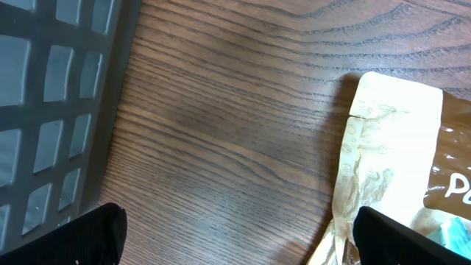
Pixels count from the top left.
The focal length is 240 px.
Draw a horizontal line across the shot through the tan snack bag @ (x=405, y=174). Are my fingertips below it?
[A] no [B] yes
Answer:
[B] yes
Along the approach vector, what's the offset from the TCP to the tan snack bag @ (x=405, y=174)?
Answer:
0.030 metres
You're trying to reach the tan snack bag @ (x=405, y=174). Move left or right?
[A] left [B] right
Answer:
[B] right
